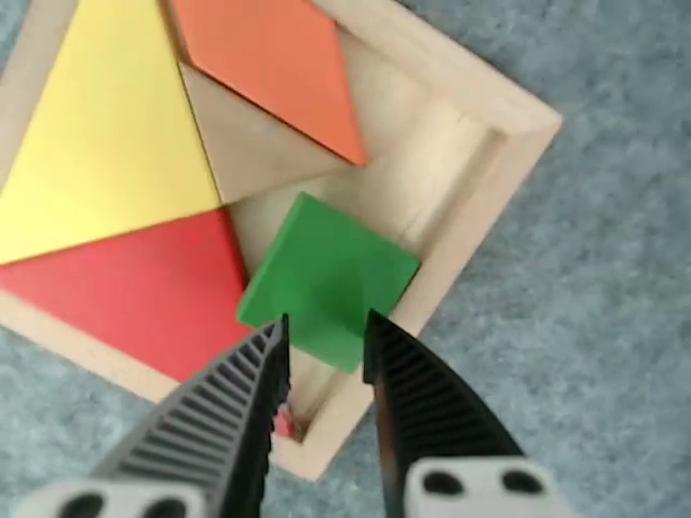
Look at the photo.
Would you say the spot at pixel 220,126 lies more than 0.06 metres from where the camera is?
yes
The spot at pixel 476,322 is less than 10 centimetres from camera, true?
no
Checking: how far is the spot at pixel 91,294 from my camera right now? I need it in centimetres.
13.5 centimetres
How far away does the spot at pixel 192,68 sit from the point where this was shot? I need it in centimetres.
11.3 centimetres
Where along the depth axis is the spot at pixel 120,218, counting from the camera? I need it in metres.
0.126 metres
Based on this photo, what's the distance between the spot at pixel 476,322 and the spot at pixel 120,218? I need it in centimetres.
10.0 centimetres
